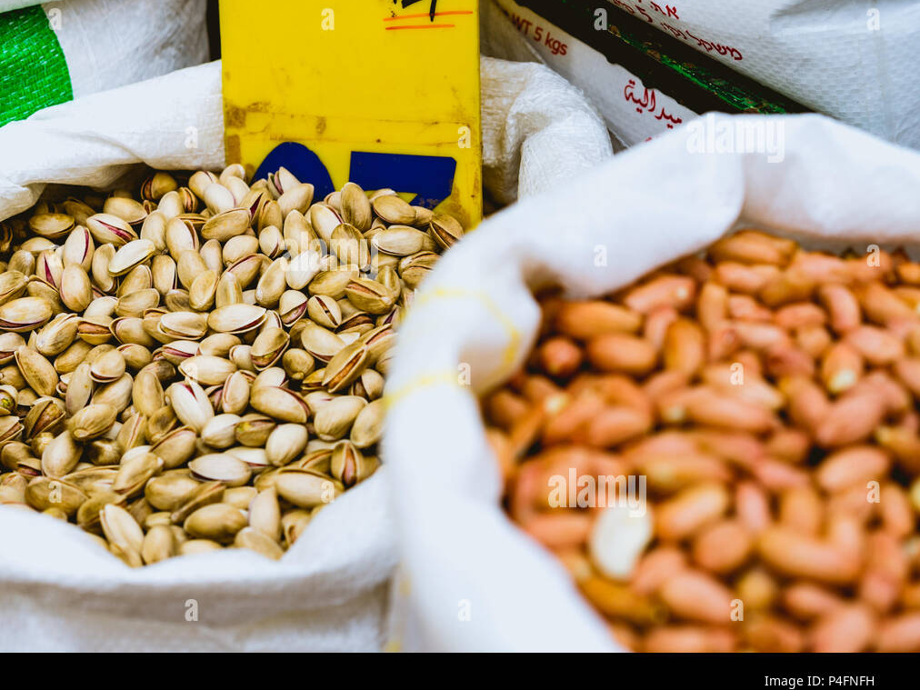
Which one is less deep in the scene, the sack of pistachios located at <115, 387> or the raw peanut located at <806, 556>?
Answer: The raw peanut is in front.
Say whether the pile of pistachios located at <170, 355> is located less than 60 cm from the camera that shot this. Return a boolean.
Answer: true
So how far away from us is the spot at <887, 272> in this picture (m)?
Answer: The depth is 0.347 m.
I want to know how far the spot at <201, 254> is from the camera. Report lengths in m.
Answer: The depth is 0.459 m.
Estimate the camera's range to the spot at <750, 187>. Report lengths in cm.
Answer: The spot at <750, 187> sits about 35.6 cm away.
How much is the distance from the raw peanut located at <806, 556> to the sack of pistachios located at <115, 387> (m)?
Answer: Approximately 0.212 m.
